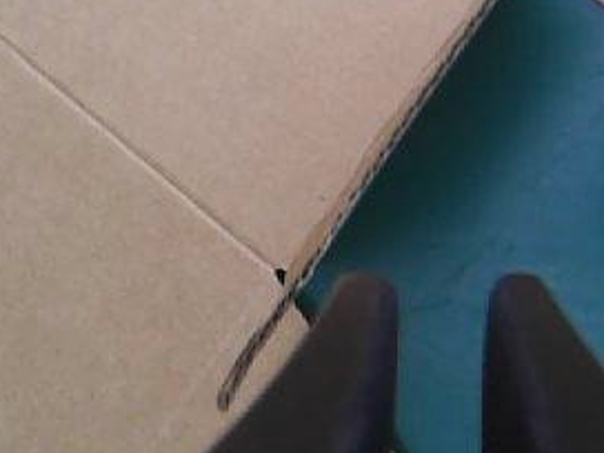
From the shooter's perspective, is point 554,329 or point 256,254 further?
point 256,254

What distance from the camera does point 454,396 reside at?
0.270 metres

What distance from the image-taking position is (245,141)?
0.922ft

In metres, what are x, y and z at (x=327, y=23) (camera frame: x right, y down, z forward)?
(0.006, -0.050, 0.270)

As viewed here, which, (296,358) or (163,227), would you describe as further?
(163,227)

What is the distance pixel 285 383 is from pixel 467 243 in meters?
0.172

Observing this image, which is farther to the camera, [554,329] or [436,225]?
[436,225]

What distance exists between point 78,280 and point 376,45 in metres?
0.102

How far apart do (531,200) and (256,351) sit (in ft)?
0.263

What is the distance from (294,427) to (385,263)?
18.4cm

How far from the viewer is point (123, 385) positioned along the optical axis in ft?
0.987

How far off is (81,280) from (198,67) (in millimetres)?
65

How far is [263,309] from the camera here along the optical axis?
28.4cm

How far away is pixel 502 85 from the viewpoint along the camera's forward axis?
0.256 metres

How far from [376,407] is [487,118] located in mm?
169

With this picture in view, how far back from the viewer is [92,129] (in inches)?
11.68

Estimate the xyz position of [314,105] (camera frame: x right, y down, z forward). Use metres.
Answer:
(0.003, -0.030, 0.273)

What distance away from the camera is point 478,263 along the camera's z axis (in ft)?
0.864

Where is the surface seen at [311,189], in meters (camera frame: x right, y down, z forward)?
(0.002, -0.009, 0.276)

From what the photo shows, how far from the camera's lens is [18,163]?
0.306 meters

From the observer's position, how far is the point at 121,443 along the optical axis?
0.994 feet
